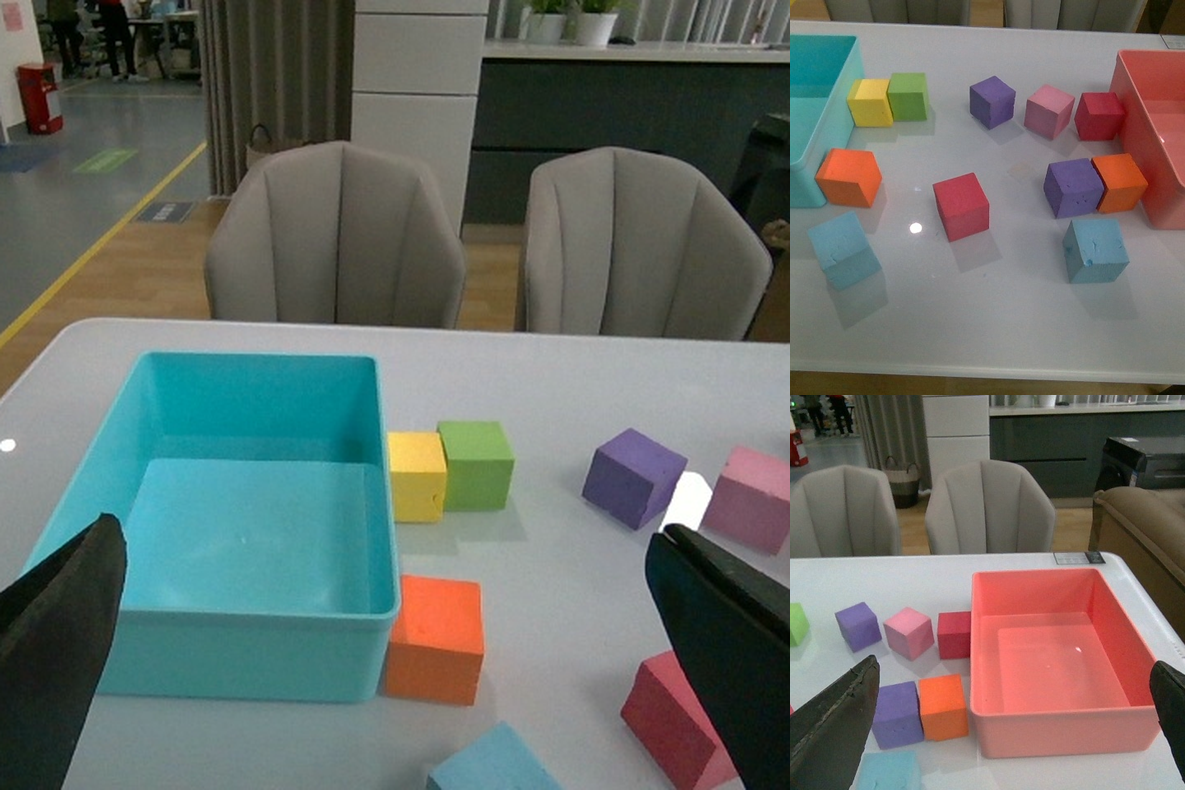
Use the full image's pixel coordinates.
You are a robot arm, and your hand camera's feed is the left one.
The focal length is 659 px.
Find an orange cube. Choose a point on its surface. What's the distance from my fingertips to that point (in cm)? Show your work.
Where the fingertips would meet: pixel (379, 541), depth ≈ 10.2 cm
Orange cube: pixel (437, 635), depth ≈ 41.8 cm
Forward = object depth − fingertip depth = 41.8 − 10.2 = 31.6 cm
Right of the fingertips ≈ 6.4 cm
Down from the fingertips ≈ 12.7 cm
Distance = √(forward² + right² + down²) = √(31.6² + 6.4² + 12.7²) = 34.7 cm
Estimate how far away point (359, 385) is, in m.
0.658
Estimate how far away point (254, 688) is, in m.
0.425
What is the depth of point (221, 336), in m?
0.918
